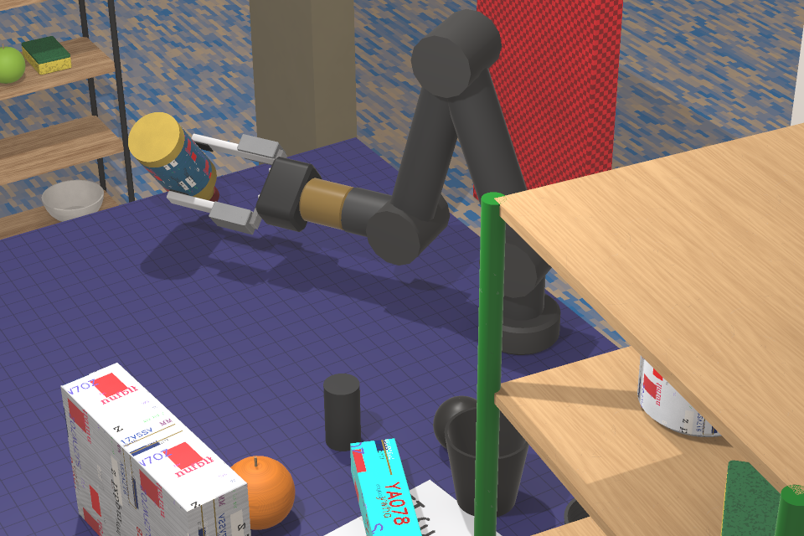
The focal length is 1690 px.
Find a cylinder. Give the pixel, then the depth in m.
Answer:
[342,411], 1.649 m

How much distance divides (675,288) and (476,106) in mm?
689

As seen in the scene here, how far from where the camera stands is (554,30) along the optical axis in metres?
2.934

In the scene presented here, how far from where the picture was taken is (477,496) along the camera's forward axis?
1269 millimetres

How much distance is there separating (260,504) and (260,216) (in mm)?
458

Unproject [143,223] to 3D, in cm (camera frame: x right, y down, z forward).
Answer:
(-31.3, -5.4, 204.9)

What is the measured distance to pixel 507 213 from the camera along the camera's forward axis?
1.123 meters

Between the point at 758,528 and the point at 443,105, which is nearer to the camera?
the point at 758,528

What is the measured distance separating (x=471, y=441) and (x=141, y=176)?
1953 mm

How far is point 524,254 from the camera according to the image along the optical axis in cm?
174.3

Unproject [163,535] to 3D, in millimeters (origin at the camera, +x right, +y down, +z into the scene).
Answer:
(-202, 227, 1433)

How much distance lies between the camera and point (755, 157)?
118.3cm

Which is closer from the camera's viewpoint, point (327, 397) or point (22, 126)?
point (327, 397)

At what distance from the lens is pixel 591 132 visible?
2.935 metres

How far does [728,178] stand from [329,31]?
154.0 centimetres

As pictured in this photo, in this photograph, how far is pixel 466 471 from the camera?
1555mm

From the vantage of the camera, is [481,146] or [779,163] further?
[481,146]

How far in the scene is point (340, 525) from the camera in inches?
62.30
